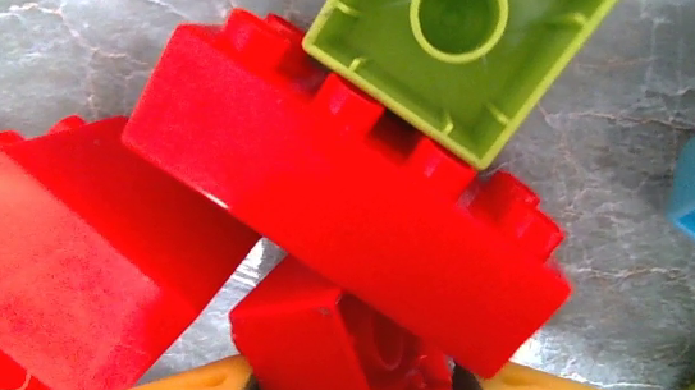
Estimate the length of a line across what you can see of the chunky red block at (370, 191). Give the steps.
Real span ~ 6.3 cm
Opposite edges: (162, 55), (552, 311)
Apparent span = sqrt((552 - 162)**2 + (311 - 55)**2) = 467 px
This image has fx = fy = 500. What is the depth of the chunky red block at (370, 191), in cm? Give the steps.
Distance = focal length * real span / apparent span = 500 * 6.3 / 467 = 6.7 cm
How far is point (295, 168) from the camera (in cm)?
6.7
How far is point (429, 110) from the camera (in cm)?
7.6
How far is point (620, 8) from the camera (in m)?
0.09
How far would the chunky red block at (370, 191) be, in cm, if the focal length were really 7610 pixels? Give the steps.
Distance = focal length * real span / apparent span = 7610 * 6.3 / 467 = 102.7 cm
